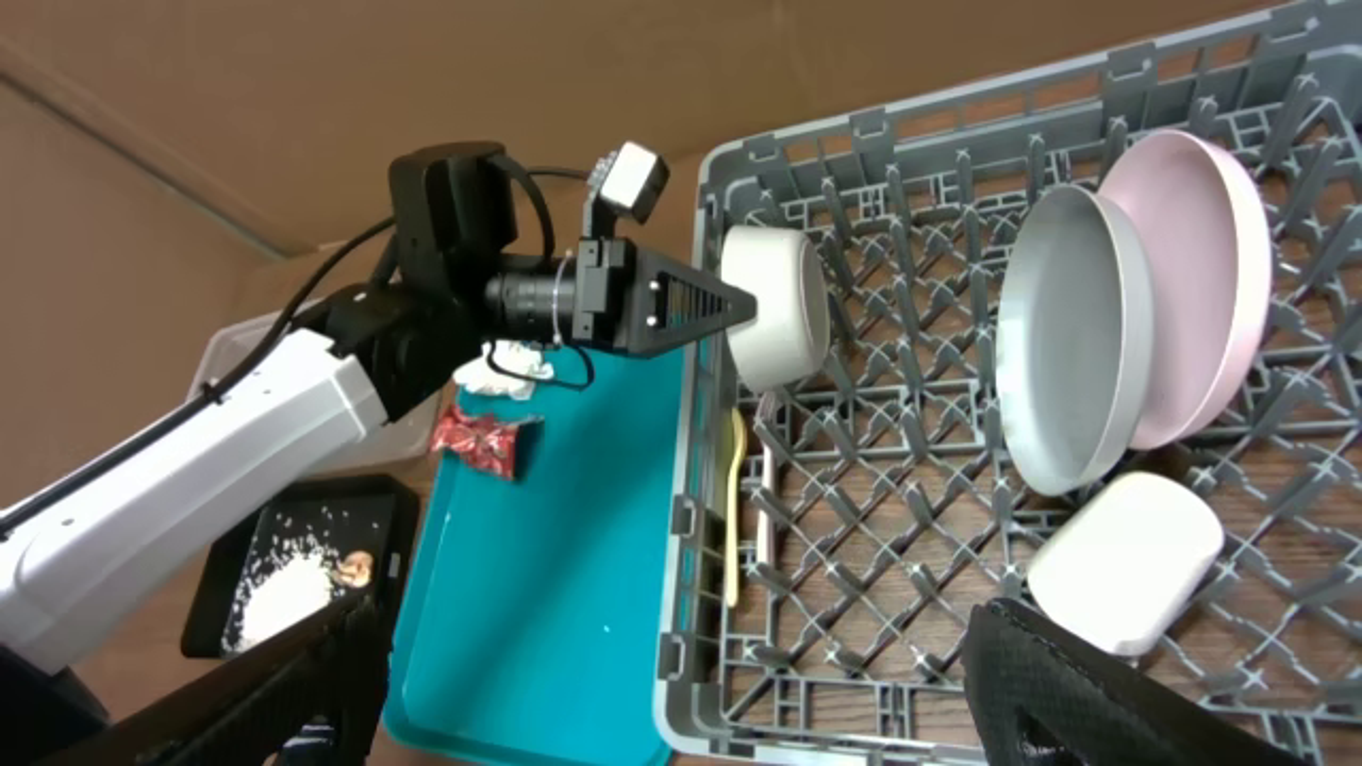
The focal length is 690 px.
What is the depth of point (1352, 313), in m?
0.432
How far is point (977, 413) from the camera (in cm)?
51.7
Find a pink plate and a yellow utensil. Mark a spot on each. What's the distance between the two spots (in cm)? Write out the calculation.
Pink plate: pixel (1184, 192), depth ≈ 38.7 cm
Yellow utensil: pixel (739, 426), depth ≈ 56.9 cm
Difference in the image plane ≈ 27.6 cm
Depth difference = 56.9 - 38.7 = 18.2 cm
Total distance = √(difference in the image plane² + depth difference²) = √(27.6² + 18.2²) = 33.1 cm
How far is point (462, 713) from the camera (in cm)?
60.7
